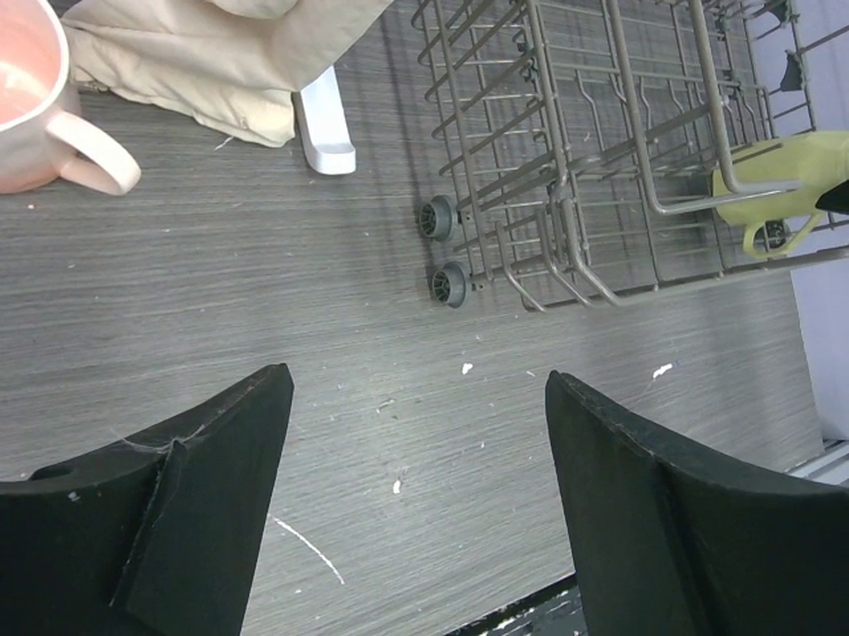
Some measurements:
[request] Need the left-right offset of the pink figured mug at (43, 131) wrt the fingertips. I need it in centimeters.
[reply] Left 17.5 centimeters.
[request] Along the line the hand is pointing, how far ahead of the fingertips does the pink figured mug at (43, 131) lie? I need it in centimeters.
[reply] 13.5 centimeters.
